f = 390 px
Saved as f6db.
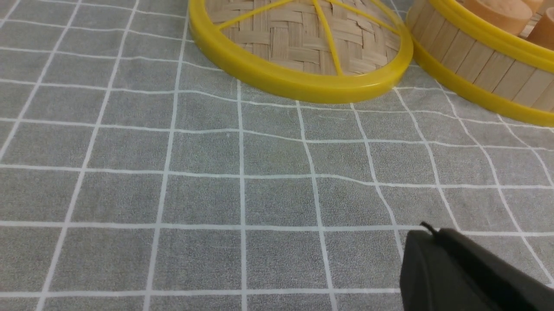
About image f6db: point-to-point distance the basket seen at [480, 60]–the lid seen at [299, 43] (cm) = 17
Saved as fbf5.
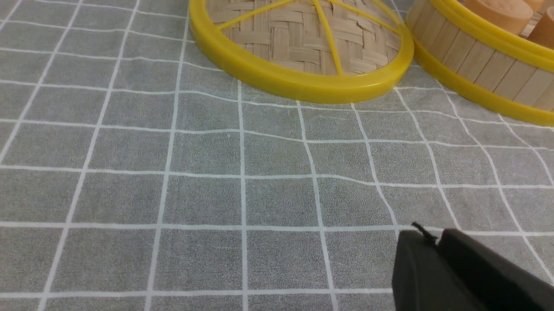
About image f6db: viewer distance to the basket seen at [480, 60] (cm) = 36
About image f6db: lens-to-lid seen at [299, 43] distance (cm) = 34
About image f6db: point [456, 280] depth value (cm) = 9
